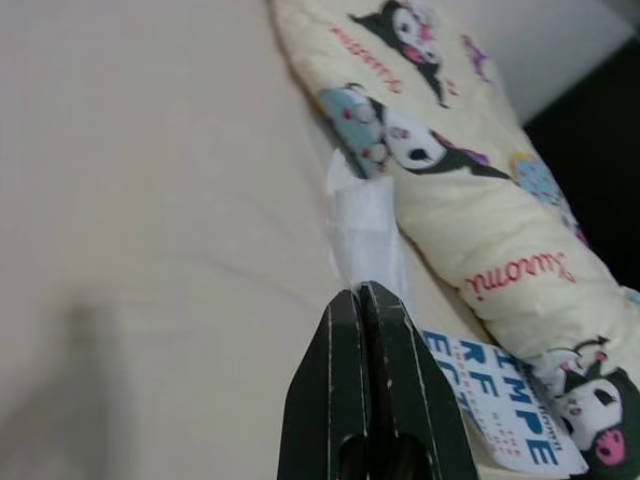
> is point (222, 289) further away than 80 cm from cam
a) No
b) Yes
a
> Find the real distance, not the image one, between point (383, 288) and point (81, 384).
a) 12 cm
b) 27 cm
b
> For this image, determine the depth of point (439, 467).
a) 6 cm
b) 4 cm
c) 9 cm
a
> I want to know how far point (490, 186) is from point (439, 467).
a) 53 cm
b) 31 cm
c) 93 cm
a
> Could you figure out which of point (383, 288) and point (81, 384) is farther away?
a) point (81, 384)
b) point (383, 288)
a
